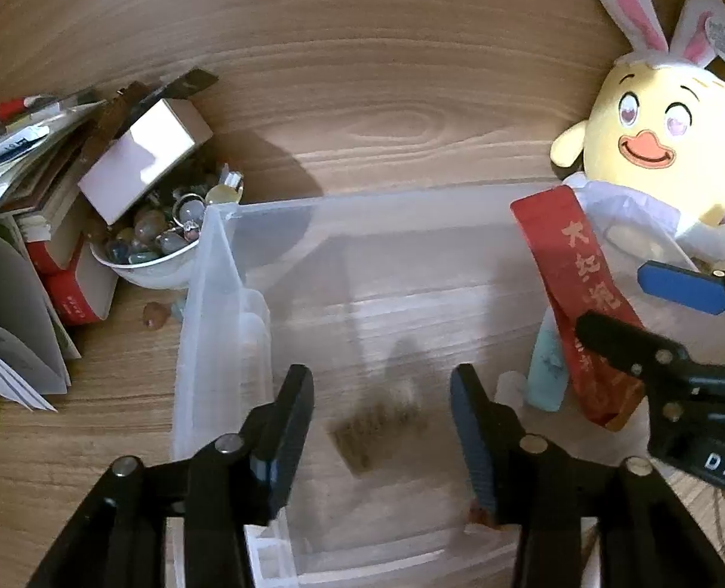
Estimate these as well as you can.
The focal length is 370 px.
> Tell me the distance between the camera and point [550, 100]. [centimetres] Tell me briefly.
About 26.4 cm from the camera.
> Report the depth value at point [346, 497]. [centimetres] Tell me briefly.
Maybe 14.9 cm.
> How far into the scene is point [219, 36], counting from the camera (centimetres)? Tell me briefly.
About 18.0 cm.
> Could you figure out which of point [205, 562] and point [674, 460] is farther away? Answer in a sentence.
Point [674, 460] is the more distant one.
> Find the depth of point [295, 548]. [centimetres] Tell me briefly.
About 13.1 cm.
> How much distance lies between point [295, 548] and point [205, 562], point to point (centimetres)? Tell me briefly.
About 11.3 cm, straight-line.
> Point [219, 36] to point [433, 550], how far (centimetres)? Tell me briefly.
Best guess: 30.9 cm.
